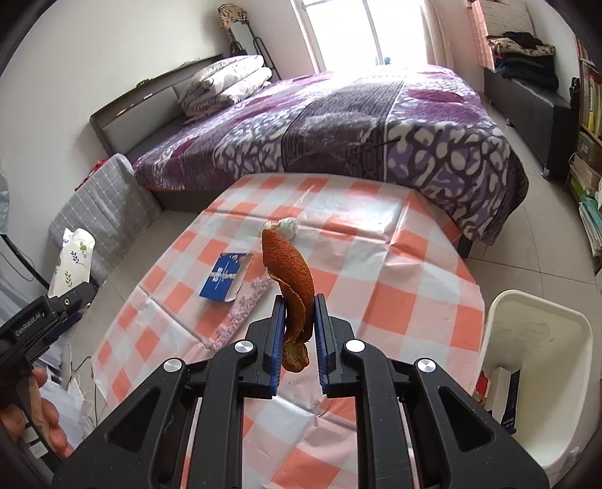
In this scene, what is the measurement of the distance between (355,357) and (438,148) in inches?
17.62

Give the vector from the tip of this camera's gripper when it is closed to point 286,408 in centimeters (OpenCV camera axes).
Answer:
(-1.8, 14.6, 8.4)

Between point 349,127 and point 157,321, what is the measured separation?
557mm

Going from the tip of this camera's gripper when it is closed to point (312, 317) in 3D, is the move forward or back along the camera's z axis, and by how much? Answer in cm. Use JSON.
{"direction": "back", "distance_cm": 1.9}

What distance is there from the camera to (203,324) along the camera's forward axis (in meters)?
0.32

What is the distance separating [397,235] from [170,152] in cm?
111.1

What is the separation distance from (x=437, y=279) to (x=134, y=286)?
1.18 metres

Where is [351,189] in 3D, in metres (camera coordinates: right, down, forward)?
(0.099, -0.112, 0.441)

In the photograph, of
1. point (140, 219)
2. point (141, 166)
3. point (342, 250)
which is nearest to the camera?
point (342, 250)

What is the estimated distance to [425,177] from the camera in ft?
1.31

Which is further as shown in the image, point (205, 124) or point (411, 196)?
point (205, 124)

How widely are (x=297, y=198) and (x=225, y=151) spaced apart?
14.62 inches

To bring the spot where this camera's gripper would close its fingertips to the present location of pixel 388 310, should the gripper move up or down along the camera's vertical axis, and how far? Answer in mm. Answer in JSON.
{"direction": "down", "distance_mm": 42}

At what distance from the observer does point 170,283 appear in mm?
410

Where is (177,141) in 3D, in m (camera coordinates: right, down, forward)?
(-0.736, -0.622, 1.139)

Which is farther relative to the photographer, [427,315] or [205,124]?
[205,124]

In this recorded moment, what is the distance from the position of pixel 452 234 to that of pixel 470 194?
0.369 ft

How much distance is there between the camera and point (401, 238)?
32.5 cm

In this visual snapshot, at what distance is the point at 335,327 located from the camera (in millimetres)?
89

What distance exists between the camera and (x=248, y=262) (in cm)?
38.3

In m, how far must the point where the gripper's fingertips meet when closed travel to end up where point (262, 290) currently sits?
0.21

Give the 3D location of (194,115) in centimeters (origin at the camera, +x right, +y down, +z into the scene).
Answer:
(-88.7, -108.4, 155.9)

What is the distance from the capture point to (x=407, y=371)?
0.07 m

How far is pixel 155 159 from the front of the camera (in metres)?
1.02

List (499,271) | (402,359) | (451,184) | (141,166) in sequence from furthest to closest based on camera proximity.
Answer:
(141,166) → (499,271) → (451,184) → (402,359)

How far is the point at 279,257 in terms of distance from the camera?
4.52 inches

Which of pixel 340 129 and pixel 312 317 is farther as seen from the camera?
pixel 340 129
